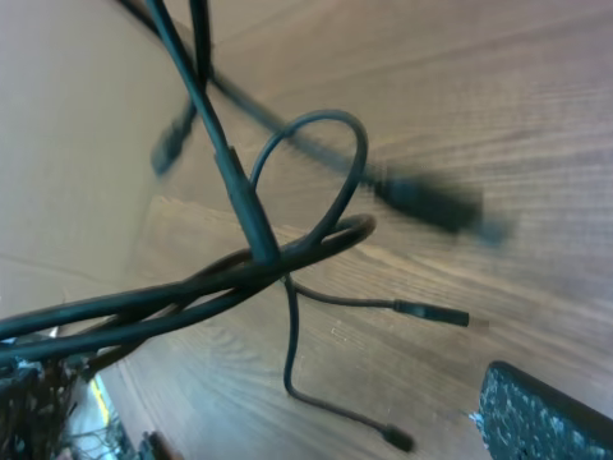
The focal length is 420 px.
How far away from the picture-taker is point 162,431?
0.619 meters

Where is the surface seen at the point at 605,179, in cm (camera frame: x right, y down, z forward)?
(20.2, -3.4, 29.1)

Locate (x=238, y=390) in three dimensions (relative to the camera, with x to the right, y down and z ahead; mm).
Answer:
(-86, 200, 513)

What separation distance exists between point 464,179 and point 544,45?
0.412ft

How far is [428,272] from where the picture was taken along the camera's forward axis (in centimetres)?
36.8

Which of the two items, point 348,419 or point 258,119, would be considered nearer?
point 348,419

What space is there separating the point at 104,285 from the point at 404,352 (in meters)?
0.806

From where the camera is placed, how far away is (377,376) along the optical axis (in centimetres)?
37.4

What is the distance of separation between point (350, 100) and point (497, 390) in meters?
0.471

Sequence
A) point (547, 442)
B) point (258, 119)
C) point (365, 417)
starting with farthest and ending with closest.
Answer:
1. point (258, 119)
2. point (365, 417)
3. point (547, 442)

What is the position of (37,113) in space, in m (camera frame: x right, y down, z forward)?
(-0.572, -0.249, 0.841)

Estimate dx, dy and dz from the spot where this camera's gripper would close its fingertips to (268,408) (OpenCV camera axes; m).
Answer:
(-0.037, 0.165, 0.368)

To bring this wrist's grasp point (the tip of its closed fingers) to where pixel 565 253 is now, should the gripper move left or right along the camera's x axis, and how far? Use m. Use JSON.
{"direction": "right", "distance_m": 0.184}

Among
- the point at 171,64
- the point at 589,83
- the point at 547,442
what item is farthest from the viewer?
the point at 171,64

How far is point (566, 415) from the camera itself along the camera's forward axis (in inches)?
2.87

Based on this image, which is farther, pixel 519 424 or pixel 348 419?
pixel 348 419

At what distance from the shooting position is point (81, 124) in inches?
34.99

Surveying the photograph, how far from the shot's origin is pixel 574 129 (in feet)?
1.034

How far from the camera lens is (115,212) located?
94.4 cm

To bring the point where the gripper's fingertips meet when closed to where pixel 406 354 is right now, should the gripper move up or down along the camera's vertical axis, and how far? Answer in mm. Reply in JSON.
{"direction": "down", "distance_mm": 72}

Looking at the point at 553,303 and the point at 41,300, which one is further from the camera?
the point at 41,300

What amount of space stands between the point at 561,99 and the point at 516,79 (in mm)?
46

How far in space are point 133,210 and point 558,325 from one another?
0.901m

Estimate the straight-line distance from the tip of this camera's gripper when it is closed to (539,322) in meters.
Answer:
0.260

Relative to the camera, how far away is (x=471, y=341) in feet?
1.061

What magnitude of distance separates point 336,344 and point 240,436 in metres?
0.179

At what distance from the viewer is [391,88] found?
1.549 feet
